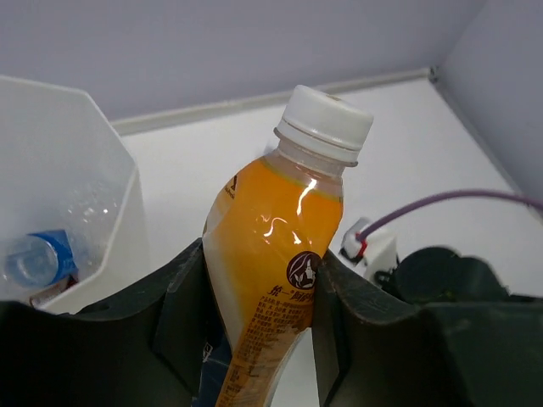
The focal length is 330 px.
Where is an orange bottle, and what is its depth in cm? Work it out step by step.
Location: (274, 218)
Endpoints: (205, 229), (318, 263)
Apparent size = √((318 - 205)² + (263 - 229)²) = 118 px
Physical size ≈ 4.2 cm
Depth = focal length × physical size / apparent size = 330 × 4.2 / 118 = 11.7 cm
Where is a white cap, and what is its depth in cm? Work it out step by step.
Location: (325, 125)
Endpoints: (285, 109), (364, 140)
Apparent size = √((364 - 285)² + (140 - 109)²) = 85 px
Physical size ≈ 2.9 cm
Depth = focal length × physical size / apparent size = 330 × 2.9 / 85 = 11.3 cm
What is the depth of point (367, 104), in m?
0.754
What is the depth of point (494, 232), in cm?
63.7
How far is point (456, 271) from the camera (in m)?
0.268
